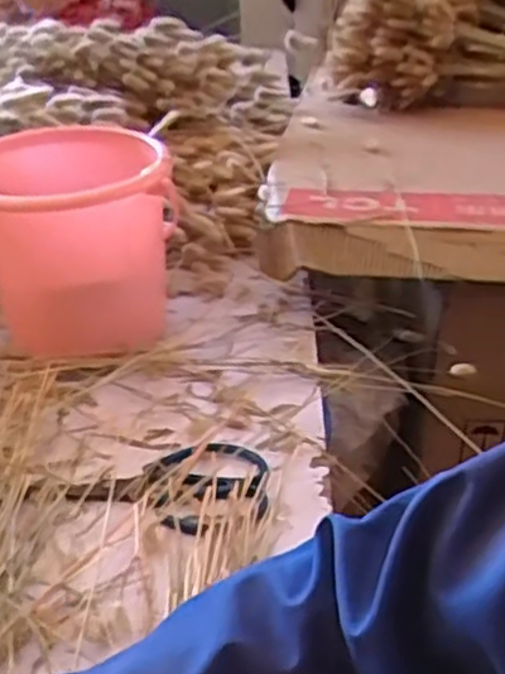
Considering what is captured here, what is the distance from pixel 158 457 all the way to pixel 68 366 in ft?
0.55

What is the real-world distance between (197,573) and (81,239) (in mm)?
357

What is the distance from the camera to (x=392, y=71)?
3.980ft

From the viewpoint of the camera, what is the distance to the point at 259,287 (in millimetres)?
1052

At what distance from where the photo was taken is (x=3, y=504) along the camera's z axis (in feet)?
2.18

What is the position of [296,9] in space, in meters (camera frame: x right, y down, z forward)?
(0.113, -0.810, 2.261)

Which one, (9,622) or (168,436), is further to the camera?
(168,436)

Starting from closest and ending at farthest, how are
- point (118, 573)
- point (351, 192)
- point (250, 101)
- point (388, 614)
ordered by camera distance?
point (388, 614) < point (118, 573) < point (351, 192) < point (250, 101)

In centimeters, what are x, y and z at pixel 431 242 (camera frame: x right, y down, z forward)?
(19.3, -9.7, 91.2)

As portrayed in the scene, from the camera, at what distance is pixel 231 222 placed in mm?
1094

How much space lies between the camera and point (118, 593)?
1.928 feet

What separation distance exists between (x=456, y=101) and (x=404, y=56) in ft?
0.35

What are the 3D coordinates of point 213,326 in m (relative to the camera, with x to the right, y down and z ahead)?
(-0.044, -0.009, 0.958)

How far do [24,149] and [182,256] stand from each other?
0.25m

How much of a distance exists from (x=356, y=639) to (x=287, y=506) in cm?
33.4

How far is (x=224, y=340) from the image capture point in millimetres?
934

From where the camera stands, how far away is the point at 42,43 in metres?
1.28

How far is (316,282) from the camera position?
0.98 meters

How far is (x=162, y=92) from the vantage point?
49.09 inches

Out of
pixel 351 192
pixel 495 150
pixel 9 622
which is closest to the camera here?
pixel 9 622

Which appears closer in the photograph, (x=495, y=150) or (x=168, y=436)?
(x=168, y=436)

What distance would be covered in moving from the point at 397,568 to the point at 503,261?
608 millimetres

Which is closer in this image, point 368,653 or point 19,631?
point 368,653
